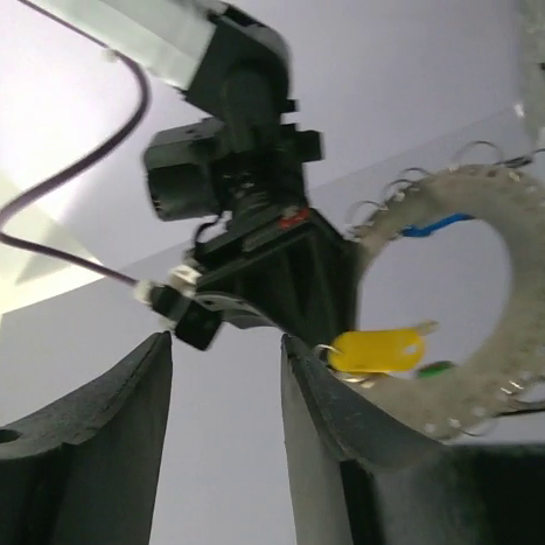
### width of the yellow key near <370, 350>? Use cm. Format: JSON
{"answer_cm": 2.2}

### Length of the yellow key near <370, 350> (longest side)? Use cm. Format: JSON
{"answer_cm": 5.0}

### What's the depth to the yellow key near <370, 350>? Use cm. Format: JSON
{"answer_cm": 26.0}

